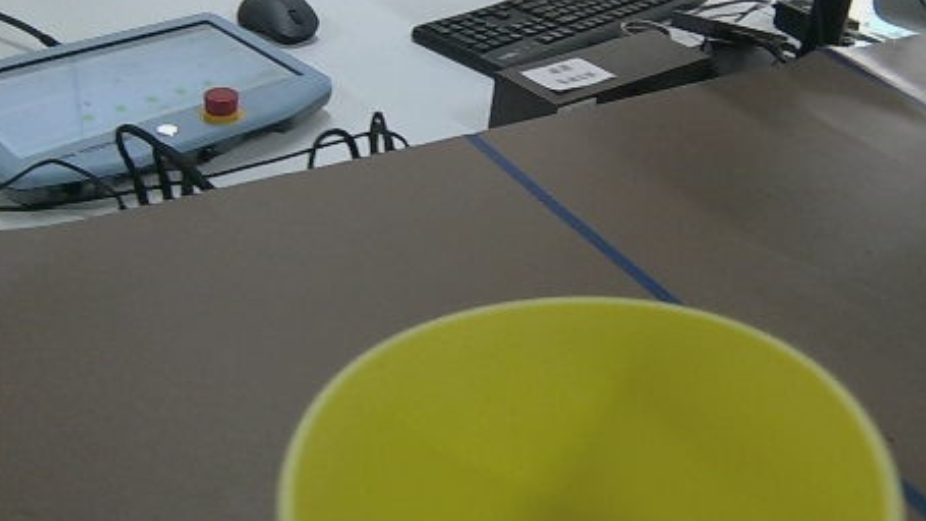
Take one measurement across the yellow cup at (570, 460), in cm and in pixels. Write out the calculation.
Physical size ≈ 7.5 cm
Endpoints: (285, 460), (890, 460)
Size in pixels = 890 - 285 = 605 px
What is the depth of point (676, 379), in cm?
14.1
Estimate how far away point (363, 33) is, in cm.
104.6
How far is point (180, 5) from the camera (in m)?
1.053
